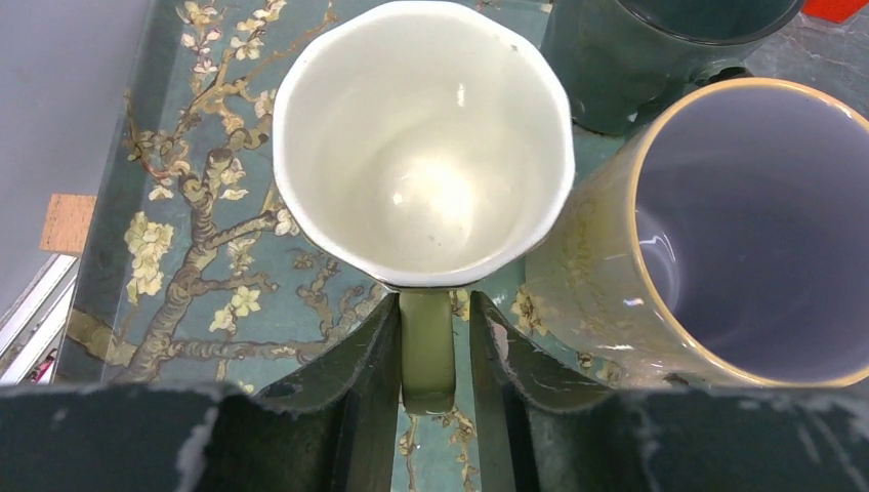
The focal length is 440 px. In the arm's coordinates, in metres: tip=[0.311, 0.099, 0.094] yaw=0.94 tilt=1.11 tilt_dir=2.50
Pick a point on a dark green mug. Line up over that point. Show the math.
Dark green mug: pixel (634, 51)
Where the gripper would land: (435, 302)
Offset right in the picture ≈ 0.077 m
Offset up in the picture ≈ 0.097 m
Picture right, in the arm's axes = (cos(yaw), sin(yaw)) = (cos(0.94), sin(0.94)) = (0.590, 0.808)
Picture up, in the arm's axes = (-sin(yaw), cos(yaw)) = (-0.808, 0.590)
Move = offset right × picture right + offset up × picture up = 0.077 × (0.590, 0.808) + 0.097 × (-0.808, 0.590) = (-0.033, 0.119) m
Target = tip + move = (0.311, 0.099) + (-0.033, 0.119) = (0.278, 0.218) m
Distance to move = √((-0.033)² + 0.119²) = 0.123 m
Already lined up (within 0.02 m)? 0.123 ≥ 0.02, so no
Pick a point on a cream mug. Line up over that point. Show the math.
Cream mug: pixel (698, 267)
Where the gripper would land: (435, 302)
Offset right in the picture ≈ 0.122 m
Offset up in the picture ≈ 0.021 m
Picture right, in the arm's axes = (cos(yaw), sin(yaw)) = (cos(0.94), sin(0.94)) = (0.590, 0.808)
Picture up, in the arm's axes = (-sin(yaw), cos(yaw)) = (-0.808, 0.590)
Move = offset right × picture right + offset up × picture up = 0.122 × (0.590, 0.808) + 0.021 × (-0.808, 0.590) = (0.055, 0.111) m
Target = tip + move = (0.311, 0.099) + (0.055, 0.111) = (0.366, 0.210) m
Distance to move = √(0.055² + 0.111²) = 0.124 m
Already lined up (within 0.02 m)? 0.124 ≥ 0.02, so no
